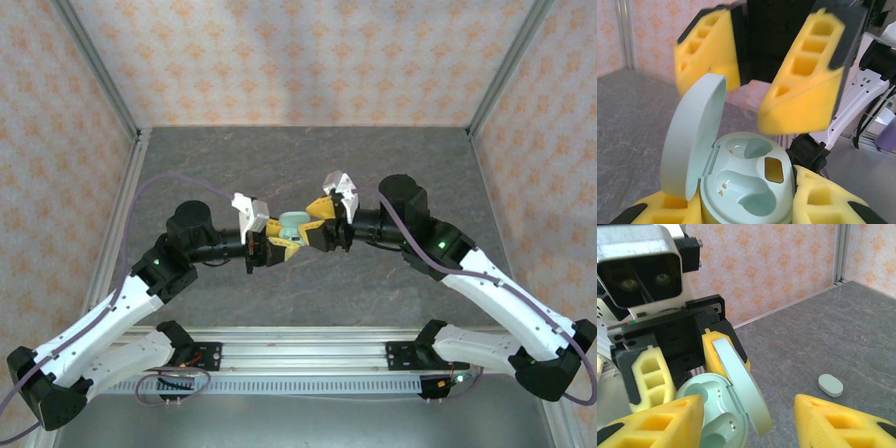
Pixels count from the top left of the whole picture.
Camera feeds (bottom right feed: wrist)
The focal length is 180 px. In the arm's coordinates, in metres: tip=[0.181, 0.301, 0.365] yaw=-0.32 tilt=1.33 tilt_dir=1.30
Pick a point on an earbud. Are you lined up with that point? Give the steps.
Earbud: at (830, 385)
Spot straight below the gripper: (748, 403)
Error right in the picture ≈ 0.126 m
Error up in the picture ≈ 0.204 m
Picture right, in the arm's axes = (cos(yaw), sin(yaw)) = (cos(-0.32), sin(-0.32)) = (0.949, -0.315)
Picture up, in the arm's axes = (-sin(yaw), cos(yaw)) = (0.315, 0.949)
Move = error right × picture right + error up × picture up = 0.126 × (0.949, -0.315) + 0.204 × (0.315, 0.949) = (0.184, 0.154) m
New position = tip + move = (0.181, 0.301) + (0.184, 0.154) = (0.365, 0.455) m
Length of the move = √(0.184² + 0.154²) = 0.240 m
Lined up (within 0.02 m)? 0.240 ≥ 0.02, so no
